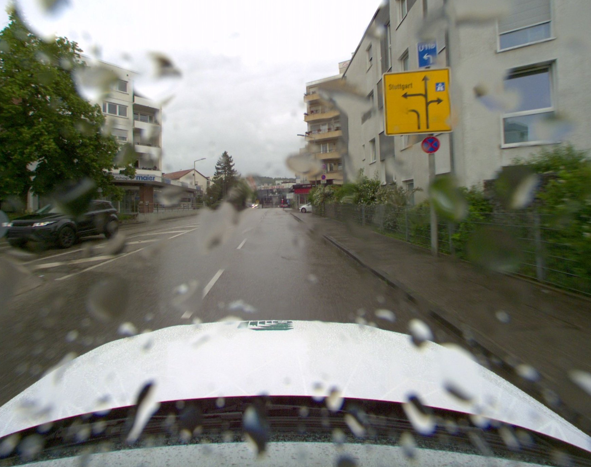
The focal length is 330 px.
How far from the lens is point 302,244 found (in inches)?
446

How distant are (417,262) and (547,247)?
242 cm

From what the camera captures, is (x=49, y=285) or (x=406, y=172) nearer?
(x=49, y=285)

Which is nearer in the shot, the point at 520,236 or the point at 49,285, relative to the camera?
the point at 49,285

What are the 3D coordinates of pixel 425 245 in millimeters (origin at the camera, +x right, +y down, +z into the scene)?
(3445, 253, 9448)

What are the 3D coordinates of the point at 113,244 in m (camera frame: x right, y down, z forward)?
(-6.32, 0.37, 10.80)

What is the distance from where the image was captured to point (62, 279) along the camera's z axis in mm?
6016

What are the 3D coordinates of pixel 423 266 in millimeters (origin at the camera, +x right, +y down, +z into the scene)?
(2720, 665, 7614)

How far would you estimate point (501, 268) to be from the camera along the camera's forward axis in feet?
21.9

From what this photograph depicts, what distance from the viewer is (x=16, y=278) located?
5.49 meters

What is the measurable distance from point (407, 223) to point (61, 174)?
68.0 ft

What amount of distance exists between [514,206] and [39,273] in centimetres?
941

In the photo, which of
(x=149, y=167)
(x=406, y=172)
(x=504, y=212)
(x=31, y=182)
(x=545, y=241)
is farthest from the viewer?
(x=149, y=167)

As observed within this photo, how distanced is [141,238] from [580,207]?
12424mm

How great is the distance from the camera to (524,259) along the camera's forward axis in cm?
606

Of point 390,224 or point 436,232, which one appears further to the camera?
point 390,224

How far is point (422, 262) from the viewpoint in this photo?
303 inches

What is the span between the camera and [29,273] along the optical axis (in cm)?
585

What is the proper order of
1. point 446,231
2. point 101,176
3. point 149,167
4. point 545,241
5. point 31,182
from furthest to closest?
point 149,167 → point 101,176 → point 31,182 → point 446,231 → point 545,241

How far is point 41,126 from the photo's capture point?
646 inches

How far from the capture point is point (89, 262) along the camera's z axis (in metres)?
7.79

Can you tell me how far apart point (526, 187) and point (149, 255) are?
28.5 feet

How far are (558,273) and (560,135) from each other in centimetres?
651
